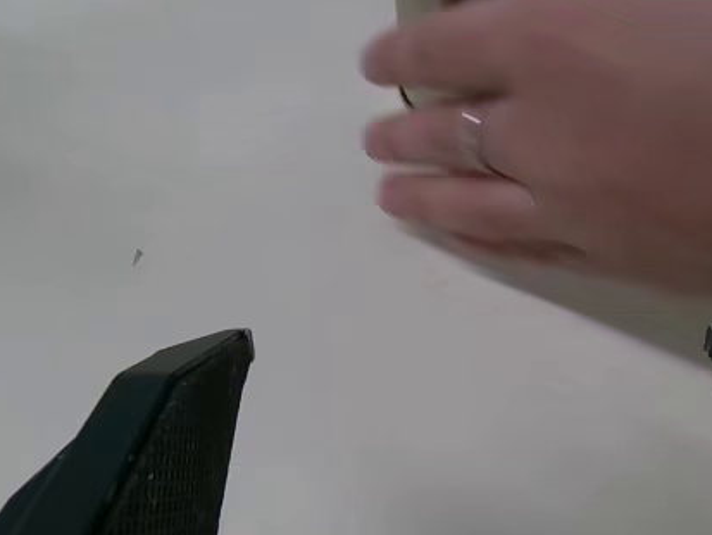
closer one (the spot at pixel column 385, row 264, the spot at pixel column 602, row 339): spot at pixel column 602, row 339
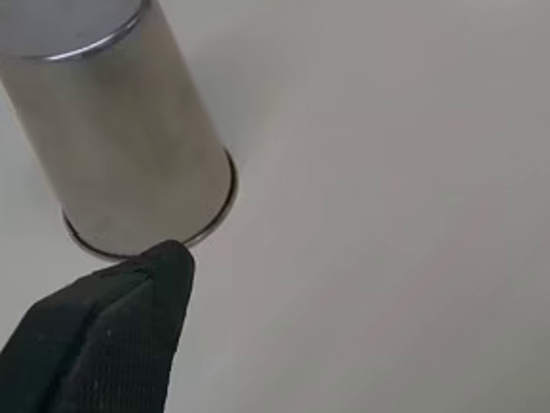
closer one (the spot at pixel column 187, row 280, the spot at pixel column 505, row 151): spot at pixel column 187, row 280
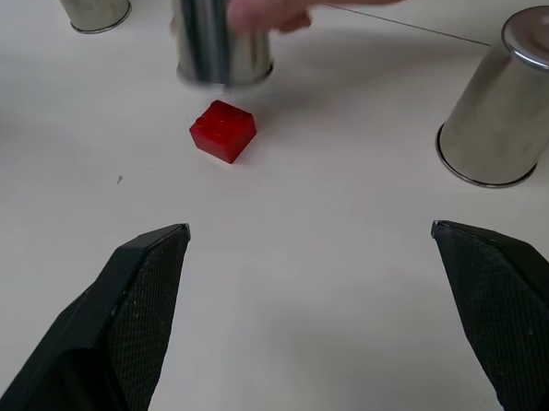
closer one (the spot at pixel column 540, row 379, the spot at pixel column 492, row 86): spot at pixel column 540, row 379
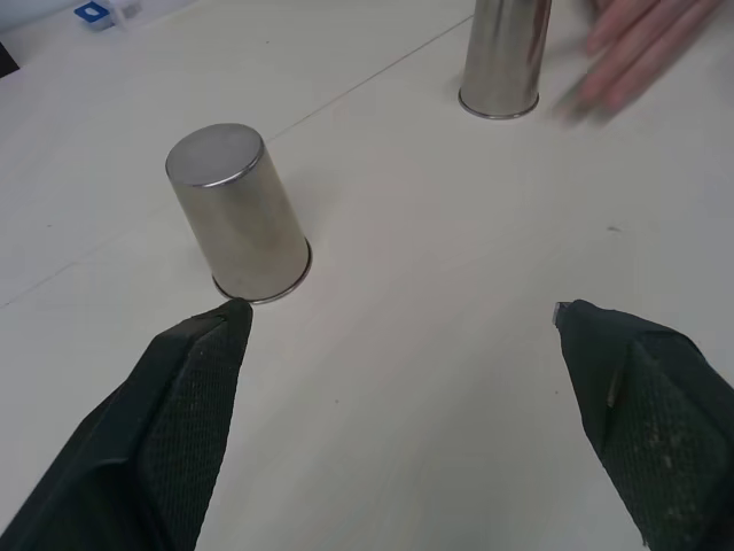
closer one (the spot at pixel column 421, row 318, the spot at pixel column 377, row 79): spot at pixel column 421, row 318
